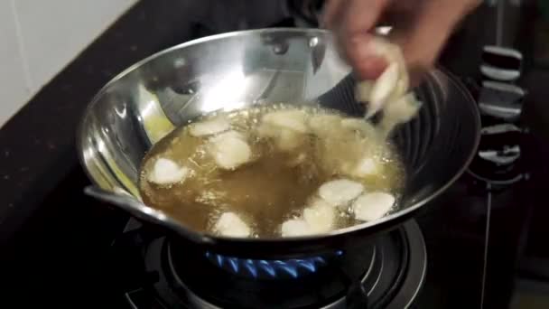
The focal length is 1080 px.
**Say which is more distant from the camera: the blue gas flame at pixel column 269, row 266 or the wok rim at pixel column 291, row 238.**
the blue gas flame

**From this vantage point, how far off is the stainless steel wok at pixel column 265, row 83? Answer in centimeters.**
approximately 104.9 centimeters

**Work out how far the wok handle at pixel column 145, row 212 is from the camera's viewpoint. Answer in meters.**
approximately 0.747 meters

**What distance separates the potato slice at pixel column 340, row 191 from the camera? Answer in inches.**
approximately 36.2 inches

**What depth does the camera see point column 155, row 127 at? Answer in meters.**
approximately 0.998 meters

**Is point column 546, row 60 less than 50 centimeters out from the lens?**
no

